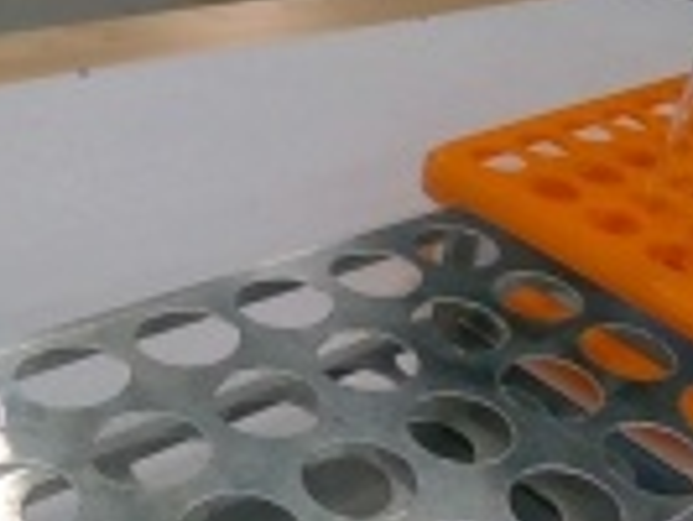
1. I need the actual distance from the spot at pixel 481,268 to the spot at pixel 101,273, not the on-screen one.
15.9 centimeters.
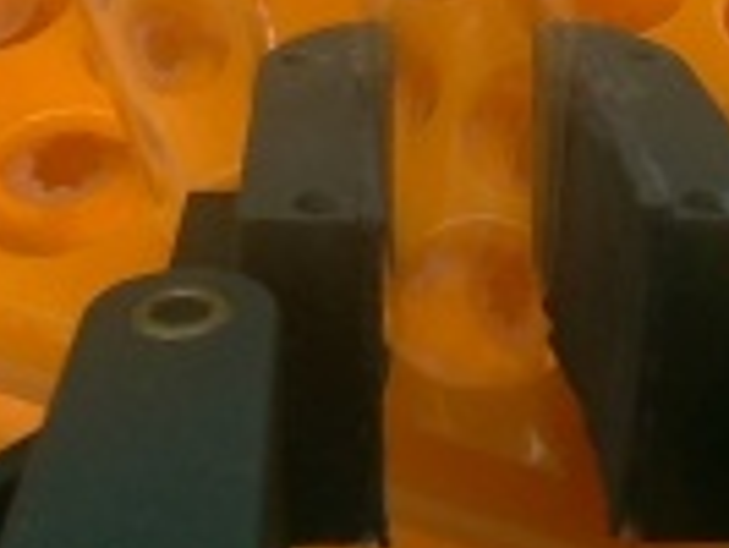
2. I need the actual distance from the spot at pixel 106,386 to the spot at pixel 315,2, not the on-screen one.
6.8 centimeters.
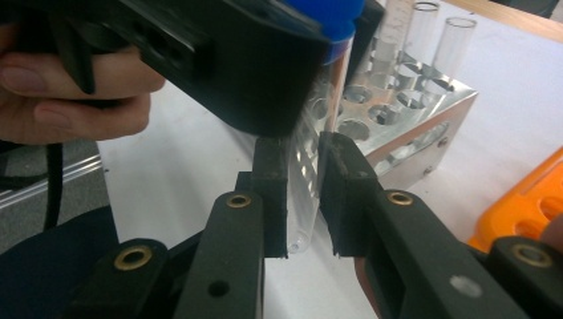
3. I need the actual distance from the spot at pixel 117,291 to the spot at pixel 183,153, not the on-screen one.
22.1 centimeters.
